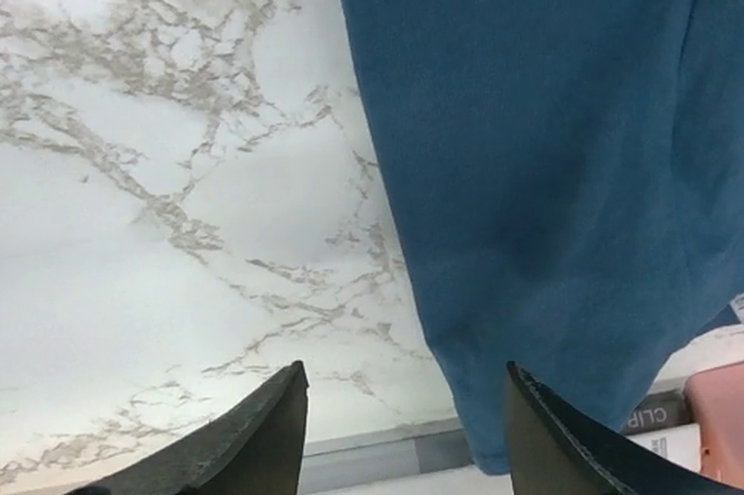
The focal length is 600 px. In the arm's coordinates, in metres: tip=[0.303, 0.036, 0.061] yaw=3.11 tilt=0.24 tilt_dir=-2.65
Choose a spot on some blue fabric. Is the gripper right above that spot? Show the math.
Blue fabric: at (634, 131)
Spot straight below the gripper: (368, 253)
Error right in the image ≈ 0.072 m
Error up in the image ≈ 0.041 m
Image right, in the arm's axes = (cos(yaw), sin(yaw)) = (cos(3.11), sin(3.11)) = (-1.000, 0.032)
Image up, in the arm's axes = (-sin(yaw), cos(yaw)) = (-0.032, -1.000)
Move = error right × image right + error up × image up = 0.072 × (-1.000, 0.032) + 0.041 × (-0.032, -1.000) = (-0.073, -0.039) m
Target = tip + move = (0.303, 0.036) + (-0.073, -0.039) = (0.230, -0.003) m
Length of the move = √((-0.073)² + (-0.039)²) = 0.083 m
Lined up (within 0.02 m)? 0.083 ≥ 0.02, so no
